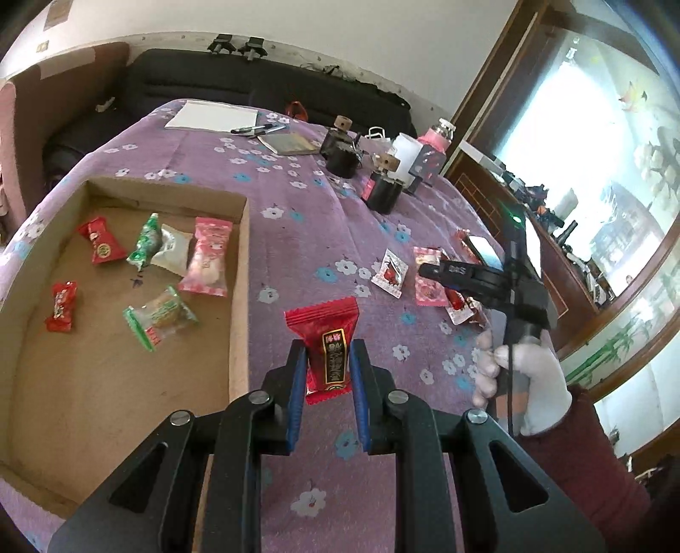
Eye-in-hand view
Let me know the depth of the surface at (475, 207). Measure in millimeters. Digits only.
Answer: 1172
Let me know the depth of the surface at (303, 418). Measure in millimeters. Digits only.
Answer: 172
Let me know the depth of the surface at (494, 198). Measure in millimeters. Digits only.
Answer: 1052
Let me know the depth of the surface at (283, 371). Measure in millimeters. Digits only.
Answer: 95
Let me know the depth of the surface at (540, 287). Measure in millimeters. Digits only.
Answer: 161
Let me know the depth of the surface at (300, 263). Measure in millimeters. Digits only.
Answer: 275
